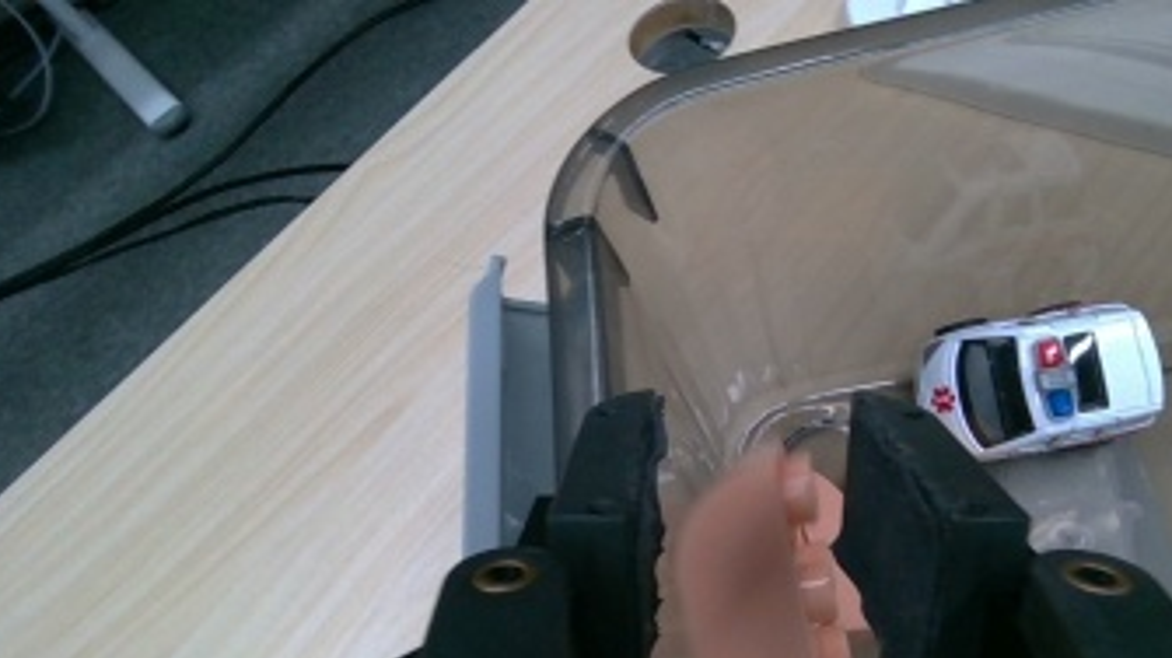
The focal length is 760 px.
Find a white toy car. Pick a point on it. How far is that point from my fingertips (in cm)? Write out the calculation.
Where the fingertips would meet: pixel (753, 471), depth ≈ 11.4 cm
White toy car: pixel (1037, 383), depth ≈ 20.6 cm
Forward = object depth - fingertip depth = 20.6 - 11.4 = 9.2 cm
Right of the fingertips ≈ 8.5 cm
Down from the fingertips ≈ -1.8 cm
Total distance = sqrt(forward^2 + right^2 + down^2) = sqrt(9.2^2 + 8.5^2 + (-1.8)^2) = 12.7 cm
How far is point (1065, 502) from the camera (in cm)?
23.3
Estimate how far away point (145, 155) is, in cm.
135.0
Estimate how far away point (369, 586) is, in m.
0.264
